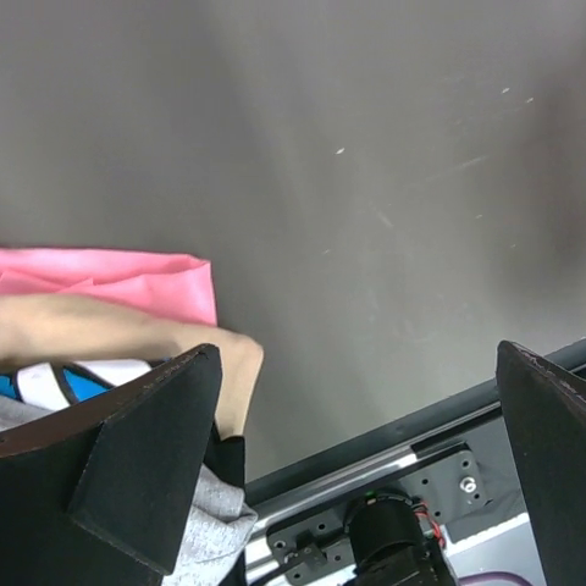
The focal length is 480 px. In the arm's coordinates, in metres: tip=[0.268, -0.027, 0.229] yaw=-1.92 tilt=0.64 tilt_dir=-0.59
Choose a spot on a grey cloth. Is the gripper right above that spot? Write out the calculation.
Grey cloth: pixel (220, 521)
Where the gripper would land: (308, 248)
Offset right in the image ≈ -0.063 m
Offset up in the image ≈ -0.141 m
Image right, in the arm's axes = (cos(yaw), sin(yaw)) = (cos(-1.92), sin(-1.92)) = (-0.342, -0.940)
Image up, in the arm's axes = (-sin(yaw), cos(yaw)) = (0.940, -0.342)
Move = offset right · image right + offset up · image up = -0.063 · (-0.342, -0.940) + (-0.141) · (0.940, -0.342) = (-0.111, 0.107) m
Target = tip + move = (0.268, -0.027) + (-0.111, 0.107) = (0.157, 0.080) m
Length of the move = √((-0.111)² + 0.107²) = 0.154 m
Lined up (within 0.02 m)? 0.154 ≥ 0.02, so no
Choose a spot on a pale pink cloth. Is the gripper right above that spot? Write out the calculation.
Pale pink cloth: pixel (166, 286)
Where the gripper would land: (308, 248)
Offset right in the image ≈ -0.098 m
Offset up in the image ≈ -0.019 m
Image right, in the arm's axes = (cos(yaw), sin(yaw)) = (cos(-1.92), sin(-1.92)) = (-0.342, -0.940)
Image up, in the arm's axes = (-sin(yaw), cos(yaw)) = (0.940, -0.342)
Move = offset right · image right + offset up · image up = -0.098 · (-0.342, -0.940) + (-0.019) · (0.940, -0.342) = (0.016, 0.099) m
Target = tip + move = (0.268, -0.027) + (0.016, 0.099) = (0.284, 0.072) m
Length of the move = √(0.016² + 0.099²) = 0.100 m
Lined up (within 0.02 m)? 0.100 ≥ 0.02, so no
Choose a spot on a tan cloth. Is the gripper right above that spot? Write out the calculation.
Tan cloth: pixel (20, 330)
Where the gripper would land: (308, 248)
Offset right in the image ≈ -0.177 m
Offset up in the image ≈ -0.035 m
Image right, in the arm's axes = (cos(yaw), sin(yaw)) = (cos(-1.92), sin(-1.92)) = (-0.342, -0.940)
Image up, in the arm's axes = (-sin(yaw), cos(yaw)) = (0.940, -0.342)
Move = offset right · image right + offset up · image up = -0.177 · (-0.342, -0.940) + (-0.035) · (0.940, -0.342) = (0.028, 0.178) m
Target = tip + move = (0.268, -0.027) + (0.028, 0.178) = (0.296, 0.151) m
Length of the move = √(0.028² + 0.178²) = 0.180 m
Lined up (within 0.02 m)? 0.180 ≥ 0.02, so no
